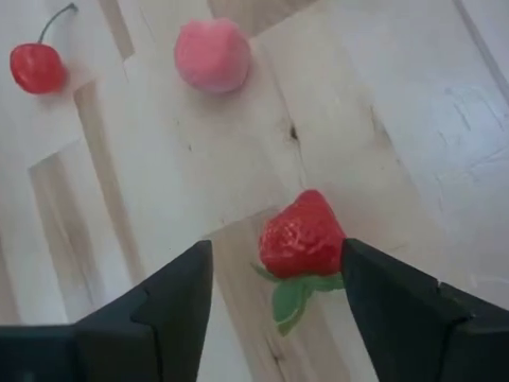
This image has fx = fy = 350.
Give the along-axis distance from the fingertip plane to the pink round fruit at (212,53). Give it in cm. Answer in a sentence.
Moving straight along its axis, the tool tip reaches the level of the pink round fruit at (212,53) after 4.8 centimeters.
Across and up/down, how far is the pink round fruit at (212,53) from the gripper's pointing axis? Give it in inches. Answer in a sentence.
To line the gripper up with the pink round fruit at (212,53) in its own frame, it should move 0.9 inches left and 2.3 inches up.
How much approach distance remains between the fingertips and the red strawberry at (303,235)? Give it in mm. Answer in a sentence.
Along where the gripper points, the separation between its tips and the red strawberry at (303,235) is 6 millimeters.
